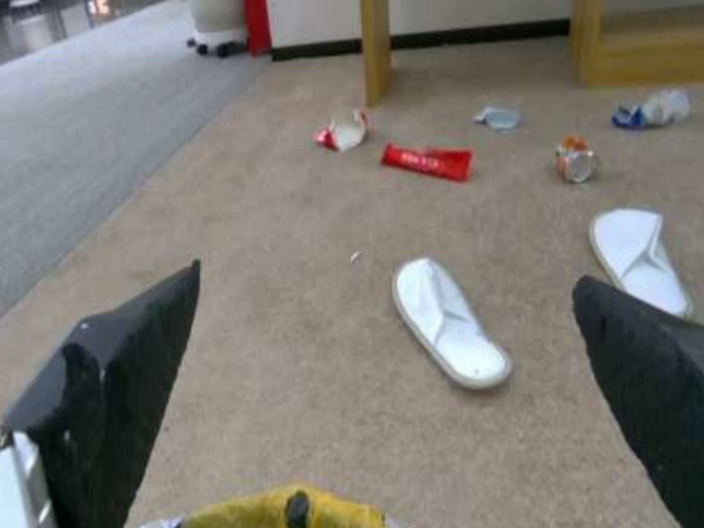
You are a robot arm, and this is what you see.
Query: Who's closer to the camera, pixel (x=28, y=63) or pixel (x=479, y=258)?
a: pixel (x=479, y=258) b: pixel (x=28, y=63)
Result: a
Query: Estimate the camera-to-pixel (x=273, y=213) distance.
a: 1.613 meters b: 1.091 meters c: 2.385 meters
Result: b
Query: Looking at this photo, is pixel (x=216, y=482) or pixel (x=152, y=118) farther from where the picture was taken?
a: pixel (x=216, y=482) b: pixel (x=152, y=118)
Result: b
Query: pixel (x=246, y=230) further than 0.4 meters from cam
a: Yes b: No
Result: a
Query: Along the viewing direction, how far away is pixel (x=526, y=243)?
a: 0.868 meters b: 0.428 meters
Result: a
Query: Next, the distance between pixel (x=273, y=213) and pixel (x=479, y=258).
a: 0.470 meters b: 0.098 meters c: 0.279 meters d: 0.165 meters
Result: a
